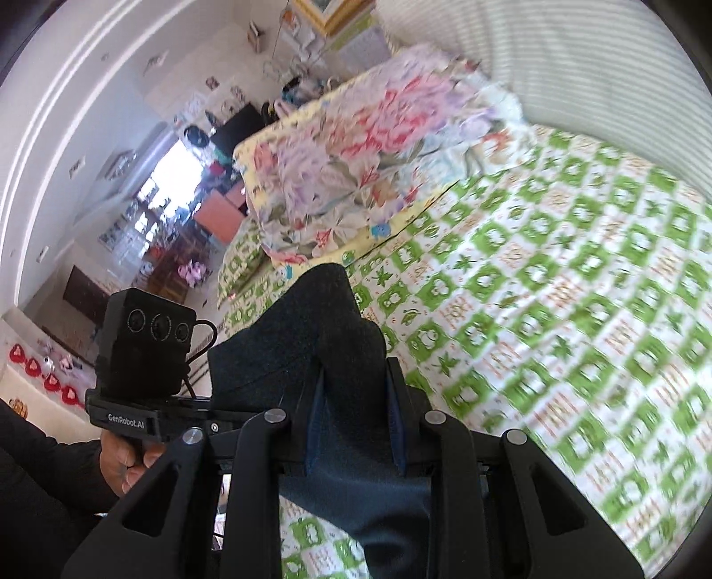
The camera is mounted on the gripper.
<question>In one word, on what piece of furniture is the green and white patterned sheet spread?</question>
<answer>Bed</answer>
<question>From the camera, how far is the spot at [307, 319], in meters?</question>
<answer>Close to 0.13 metres.</answer>
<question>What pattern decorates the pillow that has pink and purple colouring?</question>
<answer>A floral pattern</answer>
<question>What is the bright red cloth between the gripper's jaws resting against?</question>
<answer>The cloth between the gripper's jaws is dark grey, not bright red.</answer>
